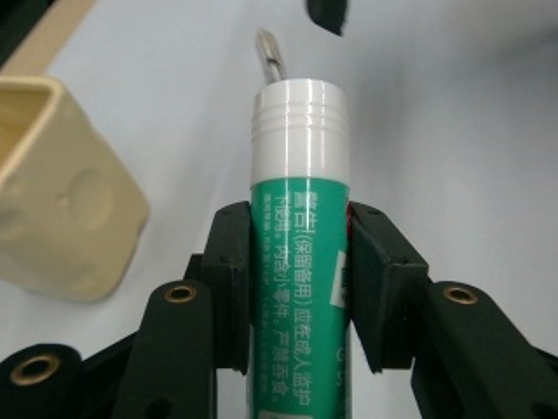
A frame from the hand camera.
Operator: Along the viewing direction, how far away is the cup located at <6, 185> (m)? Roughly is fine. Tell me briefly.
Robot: The cup located at <6, 185> lies at roughly 0.15 metres from the camera.
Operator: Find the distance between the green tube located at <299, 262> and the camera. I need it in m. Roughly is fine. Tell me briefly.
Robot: In this image, the depth of the green tube located at <299, 262> is roughly 0.08 metres.
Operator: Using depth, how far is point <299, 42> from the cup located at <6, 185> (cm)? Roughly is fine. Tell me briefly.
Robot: The actual distance between point <299, 42> and the cup located at <6, 185> is close to 27 centimetres.
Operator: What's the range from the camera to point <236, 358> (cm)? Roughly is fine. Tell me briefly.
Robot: The distance between the lens and point <236, 358> is 8 centimetres.
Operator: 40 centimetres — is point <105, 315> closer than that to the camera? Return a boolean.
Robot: True
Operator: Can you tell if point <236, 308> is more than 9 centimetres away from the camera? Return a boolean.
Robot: False
